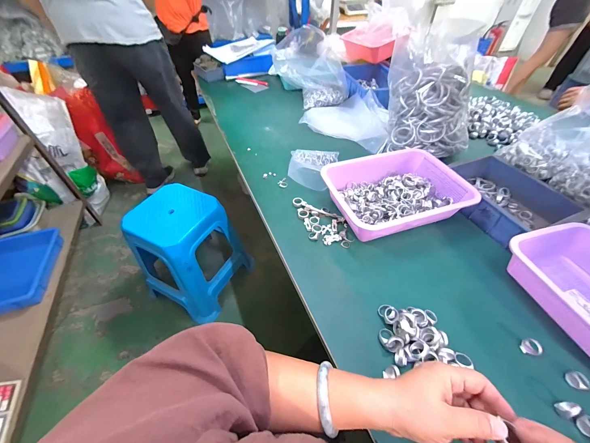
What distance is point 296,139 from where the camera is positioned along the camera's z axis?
0.84 m

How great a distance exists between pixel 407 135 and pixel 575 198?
373mm

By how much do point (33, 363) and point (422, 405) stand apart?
1262 millimetres

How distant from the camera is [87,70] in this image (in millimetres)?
1240

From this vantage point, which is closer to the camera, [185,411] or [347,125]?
[185,411]

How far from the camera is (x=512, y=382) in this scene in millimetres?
376

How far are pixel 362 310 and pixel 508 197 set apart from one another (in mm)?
476

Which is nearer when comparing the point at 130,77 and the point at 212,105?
the point at 212,105

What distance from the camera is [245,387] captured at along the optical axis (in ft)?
0.84

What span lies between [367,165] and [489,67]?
169.4 cm

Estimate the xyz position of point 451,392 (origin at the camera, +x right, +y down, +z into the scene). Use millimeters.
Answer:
(151, 165, 241)

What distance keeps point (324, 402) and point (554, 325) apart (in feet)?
1.40

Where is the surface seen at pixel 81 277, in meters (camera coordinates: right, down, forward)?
(-1.097, 0.287, 1.278)

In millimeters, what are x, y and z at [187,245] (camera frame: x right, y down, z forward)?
(-389, 87, 900)

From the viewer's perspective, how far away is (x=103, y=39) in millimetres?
1050

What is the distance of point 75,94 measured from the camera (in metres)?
1.37

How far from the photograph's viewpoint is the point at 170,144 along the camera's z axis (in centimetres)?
200.5

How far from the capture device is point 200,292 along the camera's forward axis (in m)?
1.03

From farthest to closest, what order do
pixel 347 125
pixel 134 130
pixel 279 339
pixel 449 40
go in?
pixel 134 130 > pixel 279 339 > pixel 347 125 > pixel 449 40

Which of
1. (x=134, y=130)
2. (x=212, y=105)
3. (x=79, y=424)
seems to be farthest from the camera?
(x=134, y=130)

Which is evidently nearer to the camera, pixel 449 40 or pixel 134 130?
pixel 449 40

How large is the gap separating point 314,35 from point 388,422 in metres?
1.33

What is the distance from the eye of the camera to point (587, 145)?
532 mm
